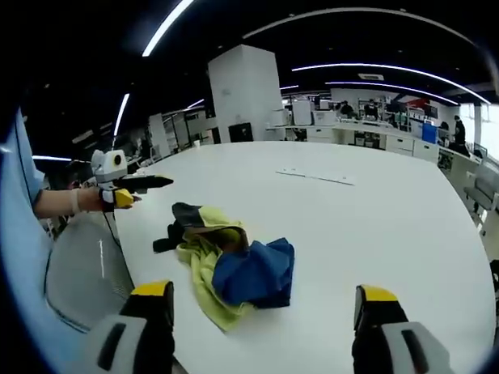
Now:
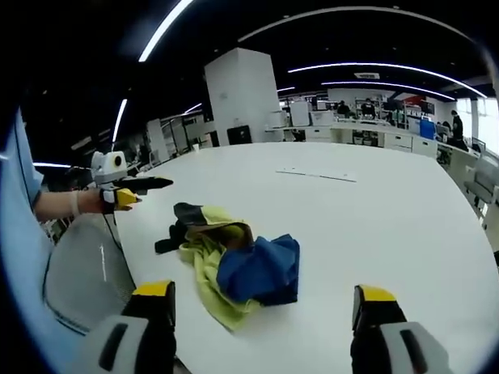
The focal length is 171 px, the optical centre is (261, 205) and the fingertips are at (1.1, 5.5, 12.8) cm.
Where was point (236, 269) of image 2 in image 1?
[232, 272]
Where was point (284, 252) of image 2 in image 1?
[278, 257]
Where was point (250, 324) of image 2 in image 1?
[243, 325]
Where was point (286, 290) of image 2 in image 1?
[279, 295]
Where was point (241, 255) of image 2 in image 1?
[236, 259]
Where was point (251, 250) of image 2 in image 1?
[246, 255]
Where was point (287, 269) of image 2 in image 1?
[281, 274]
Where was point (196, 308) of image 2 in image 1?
[192, 309]
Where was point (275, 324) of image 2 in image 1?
[268, 326]
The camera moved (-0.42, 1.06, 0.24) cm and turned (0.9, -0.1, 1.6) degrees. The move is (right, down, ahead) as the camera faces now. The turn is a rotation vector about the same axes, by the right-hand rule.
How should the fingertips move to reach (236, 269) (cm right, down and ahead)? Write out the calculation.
Match in image 1: (232, 272)
Lens distortion: small
Corrected for the turn = (232, 272) rotated by (-0.9, 0.1, -1.6) degrees = (234, 276)
Disparity in y = 276 - 269 = 7 px, too small to triangulate
Depth ≈ 17.4 cm
Right of the camera ≈ -2.7 cm
Down from the camera ≈ 6.9 cm
Offset = (right, down, depth) - fingertips = (-2.7, 6.9, 17.4) - (1.1, 5.5, 12.8) = (-3.8, 1.4, 4.6) cm
Is that point where the fingertips would close? no
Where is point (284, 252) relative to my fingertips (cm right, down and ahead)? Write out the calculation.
Match in image 1: (278, 257)
Lens distortion: small
Corrected for the turn = (278, 257) rotated by (-0.9, 0.1, -1.6) degrees = (280, 259)
Disparity in y = 259 - 252 = 7 px, too small to triangulate
Depth ≈ 21.9 cm
Right of the camera ≈ 3.0 cm
Down from the camera ≈ 6.3 cm
Offset = (right, down, depth) - fingertips = (3.0, 6.3, 21.9) - (1.1, 5.5, 12.8) = (1.9, 0.8, 9.1) cm
Is that point where the fingertips would close? no
